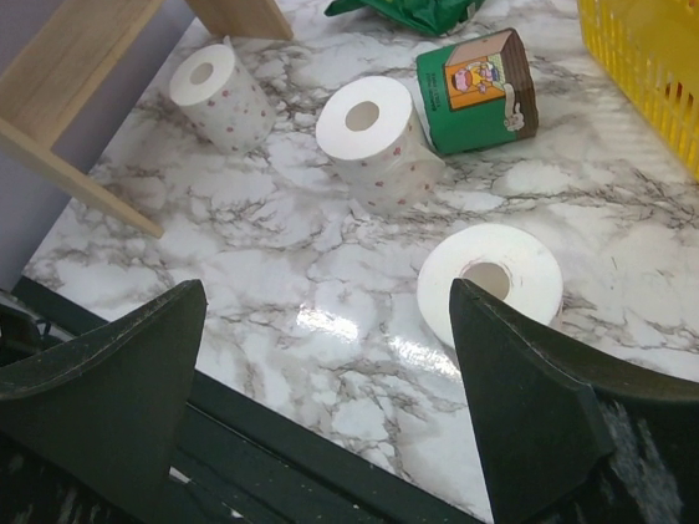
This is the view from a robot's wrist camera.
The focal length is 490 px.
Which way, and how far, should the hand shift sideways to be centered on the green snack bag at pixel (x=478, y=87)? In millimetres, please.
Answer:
142 right
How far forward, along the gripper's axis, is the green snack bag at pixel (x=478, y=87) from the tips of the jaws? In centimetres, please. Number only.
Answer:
33.7
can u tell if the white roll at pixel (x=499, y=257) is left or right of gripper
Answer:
right
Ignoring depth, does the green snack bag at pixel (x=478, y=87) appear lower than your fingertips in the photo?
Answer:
no
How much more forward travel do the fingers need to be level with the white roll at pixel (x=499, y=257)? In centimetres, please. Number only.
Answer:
14.7
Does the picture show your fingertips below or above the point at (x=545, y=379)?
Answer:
above
